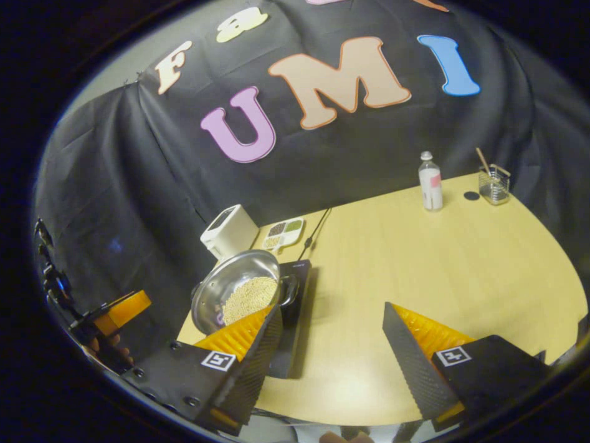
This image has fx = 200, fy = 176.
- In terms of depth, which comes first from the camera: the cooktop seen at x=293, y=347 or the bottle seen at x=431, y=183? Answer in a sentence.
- The cooktop is closer to the camera.
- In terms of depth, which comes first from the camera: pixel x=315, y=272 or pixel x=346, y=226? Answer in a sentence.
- Pixel x=315, y=272 is closer to the camera.
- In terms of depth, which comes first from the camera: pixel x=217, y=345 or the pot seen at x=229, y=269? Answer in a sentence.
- Pixel x=217, y=345 is closer to the camera.
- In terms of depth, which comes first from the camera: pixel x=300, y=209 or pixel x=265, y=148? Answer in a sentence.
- Pixel x=265, y=148 is closer to the camera.
